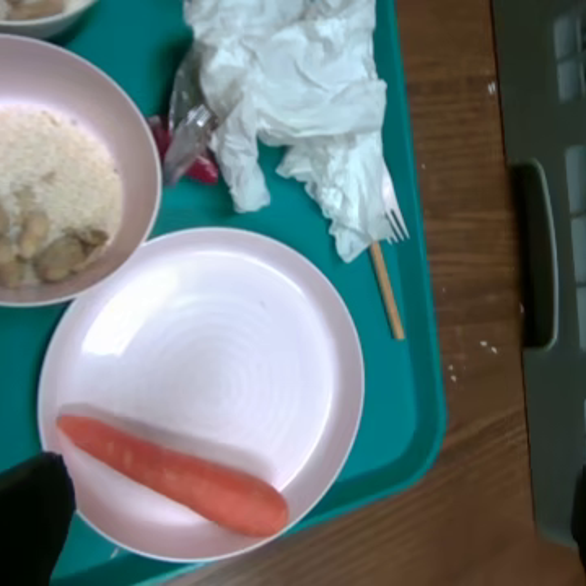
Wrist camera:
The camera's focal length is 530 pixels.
Measured from the gripper's fingertips, which is closer: the plate at pixel 204,350 or the teal tray at pixel 132,38? Answer: The plate.
Moving the teal tray at pixel 132,38 horizontally to reach the carrot: right or left? Answer: Right.
Moving the gripper 3in ahead, are its fingertips left short of the carrot? Answer: Yes.
To put the carrot at the plate at pixel 204,350, which way in the frame must it move? Answer with up or down. Answer: Up.
